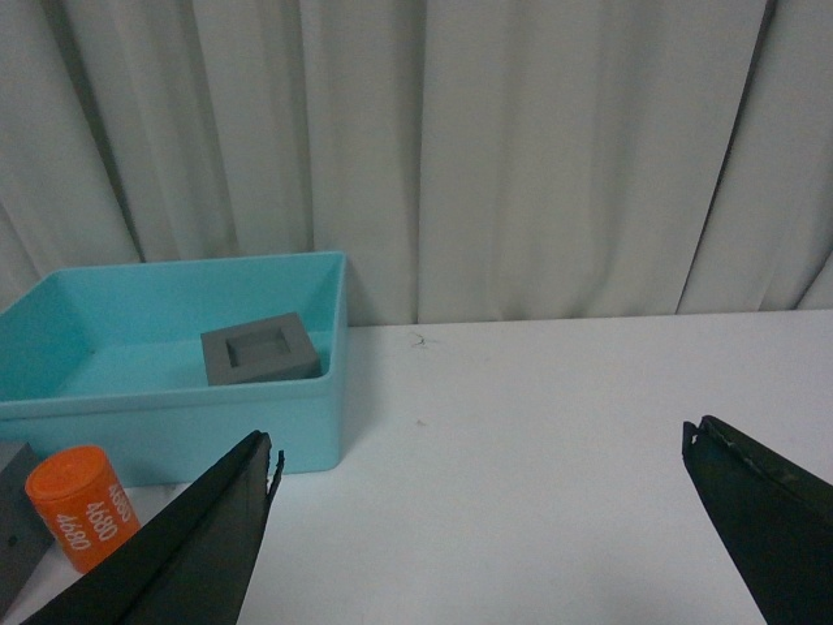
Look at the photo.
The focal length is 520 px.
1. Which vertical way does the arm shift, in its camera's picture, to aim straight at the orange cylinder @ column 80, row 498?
down
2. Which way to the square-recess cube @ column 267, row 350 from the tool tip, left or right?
left
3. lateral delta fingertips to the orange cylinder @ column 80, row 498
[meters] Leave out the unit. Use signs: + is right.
-0.222
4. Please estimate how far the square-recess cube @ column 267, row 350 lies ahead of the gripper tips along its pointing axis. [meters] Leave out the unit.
0.313
